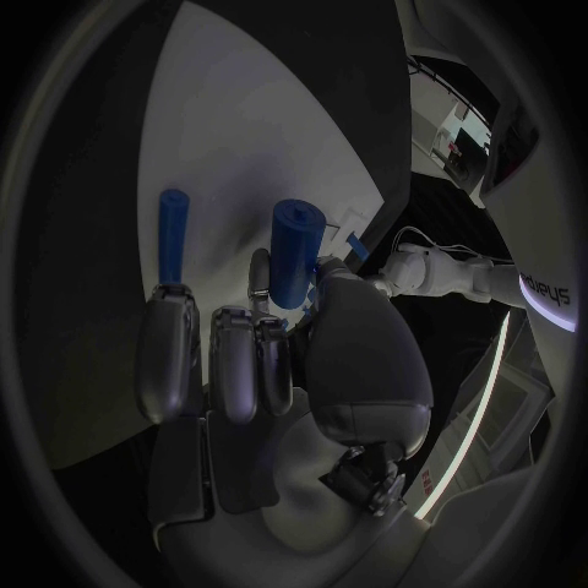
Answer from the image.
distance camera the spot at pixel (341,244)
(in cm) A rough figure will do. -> approximately 27 centimeters
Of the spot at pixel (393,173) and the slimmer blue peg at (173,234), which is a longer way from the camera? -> the spot at pixel (393,173)
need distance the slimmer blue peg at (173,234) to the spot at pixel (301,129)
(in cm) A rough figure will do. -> approximately 9 centimeters
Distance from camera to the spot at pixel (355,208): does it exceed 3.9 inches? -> yes
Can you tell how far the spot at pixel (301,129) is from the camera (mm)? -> approximately 83 millimeters
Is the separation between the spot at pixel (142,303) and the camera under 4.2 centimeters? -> no
